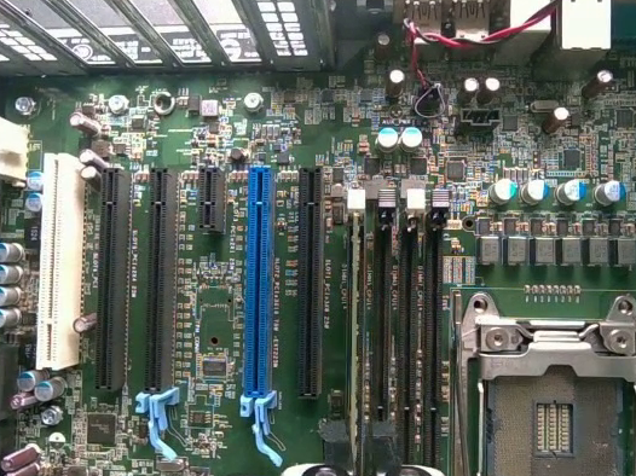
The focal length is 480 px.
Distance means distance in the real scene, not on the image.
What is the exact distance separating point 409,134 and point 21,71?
0.550 feet

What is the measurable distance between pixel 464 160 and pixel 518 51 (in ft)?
0.146

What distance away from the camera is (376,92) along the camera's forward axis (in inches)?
7.80

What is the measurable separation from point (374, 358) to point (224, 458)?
74 mm

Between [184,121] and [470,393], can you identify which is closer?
[470,393]

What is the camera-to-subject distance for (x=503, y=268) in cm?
18.7

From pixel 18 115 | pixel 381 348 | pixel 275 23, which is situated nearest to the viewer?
pixel 275 23

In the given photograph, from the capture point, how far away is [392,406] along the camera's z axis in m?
0.184

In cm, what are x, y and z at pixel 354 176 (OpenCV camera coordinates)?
(1.5, -2.5, 19.6)

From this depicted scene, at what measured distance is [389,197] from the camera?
176 mm

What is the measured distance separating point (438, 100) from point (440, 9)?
3.5 centimetres

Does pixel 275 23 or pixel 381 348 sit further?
pixel 381 348

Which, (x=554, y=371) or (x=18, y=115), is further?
(x=18, y=115)

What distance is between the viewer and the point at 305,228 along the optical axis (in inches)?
7.46

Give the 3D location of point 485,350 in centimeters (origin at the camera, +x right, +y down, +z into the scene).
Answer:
(6.5, 4.4, 18.0)

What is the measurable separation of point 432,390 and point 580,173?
4.14 inches

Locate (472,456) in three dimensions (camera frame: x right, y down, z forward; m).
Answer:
(0.060, 0.085, 0.180)

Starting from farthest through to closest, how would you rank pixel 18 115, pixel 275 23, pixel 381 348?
pixel 18 115 > pixel 381 348 > pixel 275 23

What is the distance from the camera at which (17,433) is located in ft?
0.656

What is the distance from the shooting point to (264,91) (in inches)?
7.99

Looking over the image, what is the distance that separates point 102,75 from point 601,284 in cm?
22.5

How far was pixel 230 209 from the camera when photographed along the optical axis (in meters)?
0.200

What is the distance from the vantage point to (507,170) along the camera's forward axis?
0.190 meters
